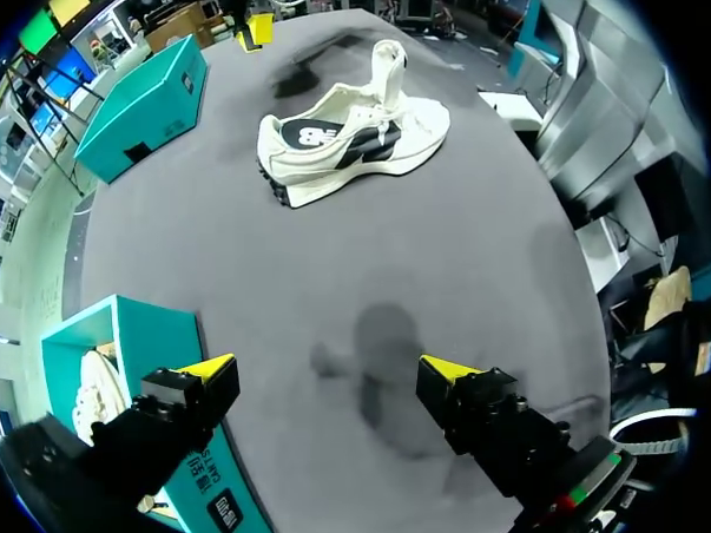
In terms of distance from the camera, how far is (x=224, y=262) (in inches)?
11.97

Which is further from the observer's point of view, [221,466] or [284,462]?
[284,462]

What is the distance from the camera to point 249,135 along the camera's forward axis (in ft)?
1.214

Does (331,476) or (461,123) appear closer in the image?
(331,476)

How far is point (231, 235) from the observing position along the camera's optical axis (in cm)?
31.5

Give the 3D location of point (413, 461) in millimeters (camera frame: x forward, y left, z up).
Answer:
(231, -76, -238)

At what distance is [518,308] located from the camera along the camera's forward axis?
0.924ft

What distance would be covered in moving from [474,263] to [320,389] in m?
0.246

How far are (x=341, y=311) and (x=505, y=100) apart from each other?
3.436ft

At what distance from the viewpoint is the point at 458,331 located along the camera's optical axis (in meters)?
0.276

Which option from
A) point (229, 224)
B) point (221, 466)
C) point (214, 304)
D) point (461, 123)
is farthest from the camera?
point (461, 123)

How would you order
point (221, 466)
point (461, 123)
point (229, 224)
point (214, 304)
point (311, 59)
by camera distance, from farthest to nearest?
point (311, 59) → point (461, 123) → point (229, 224) → point (214, 304) → point (221, 466)

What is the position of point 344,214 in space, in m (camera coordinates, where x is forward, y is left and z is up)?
(0.321, 0.013, 0.068)

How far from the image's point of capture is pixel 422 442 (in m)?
0.239

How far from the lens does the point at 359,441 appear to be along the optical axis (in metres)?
0.241

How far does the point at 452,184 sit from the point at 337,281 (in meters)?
0.217

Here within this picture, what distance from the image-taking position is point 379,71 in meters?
0.235

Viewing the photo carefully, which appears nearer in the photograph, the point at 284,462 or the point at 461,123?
the point at 284,462

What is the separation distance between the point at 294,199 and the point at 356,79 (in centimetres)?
32.7

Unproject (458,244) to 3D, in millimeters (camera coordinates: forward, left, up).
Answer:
(307, -134, 29)

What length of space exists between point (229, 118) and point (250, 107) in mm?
48

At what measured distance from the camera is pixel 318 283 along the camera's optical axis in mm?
295

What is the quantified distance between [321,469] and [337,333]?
18.1 centimetres
